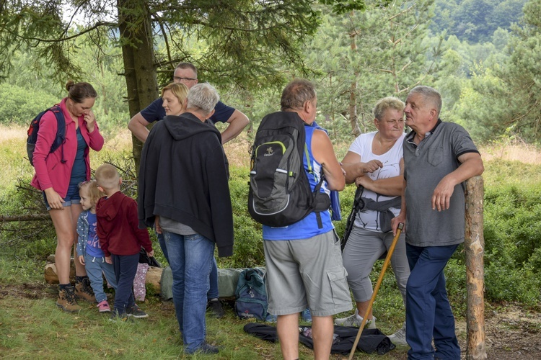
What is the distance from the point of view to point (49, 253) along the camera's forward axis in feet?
24.2

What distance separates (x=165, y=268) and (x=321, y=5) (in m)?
15.0

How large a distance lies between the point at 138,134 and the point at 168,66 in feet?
9.70

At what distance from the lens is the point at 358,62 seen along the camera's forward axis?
725 inches

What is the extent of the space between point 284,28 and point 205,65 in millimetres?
1325

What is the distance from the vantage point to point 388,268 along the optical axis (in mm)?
7664

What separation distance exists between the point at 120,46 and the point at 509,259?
575 centimetres

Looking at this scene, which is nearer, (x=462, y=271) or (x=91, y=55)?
(x=462, y=271)

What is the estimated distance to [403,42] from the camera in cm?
2186

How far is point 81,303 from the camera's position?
17.9 feet

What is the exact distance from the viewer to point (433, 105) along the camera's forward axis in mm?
3998

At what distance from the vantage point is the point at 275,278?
3836 millimetres

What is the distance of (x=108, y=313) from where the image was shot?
5.17 metres

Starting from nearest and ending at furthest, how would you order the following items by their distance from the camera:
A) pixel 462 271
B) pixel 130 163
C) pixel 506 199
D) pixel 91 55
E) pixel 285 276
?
1. pixel 285 276
2. pixel 462 271
3. pixel 130 163
4. pixel 506 199
5. pixel 91 55

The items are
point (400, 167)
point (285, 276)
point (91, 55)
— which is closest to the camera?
point (285, 276)

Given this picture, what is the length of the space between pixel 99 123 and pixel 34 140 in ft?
62.0

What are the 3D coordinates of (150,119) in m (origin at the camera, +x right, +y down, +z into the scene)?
(-1.16, -0.58, 5.45)

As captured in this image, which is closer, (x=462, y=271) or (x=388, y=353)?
(x=388, y=353)

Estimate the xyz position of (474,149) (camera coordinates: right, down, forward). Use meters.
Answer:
(1.38, -0.21, 3.79)

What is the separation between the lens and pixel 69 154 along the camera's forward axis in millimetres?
5062

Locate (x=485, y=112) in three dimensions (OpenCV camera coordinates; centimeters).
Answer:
(919, -289, 2408)

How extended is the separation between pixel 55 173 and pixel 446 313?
3484 mm

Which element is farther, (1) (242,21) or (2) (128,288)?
(1) (242,21)
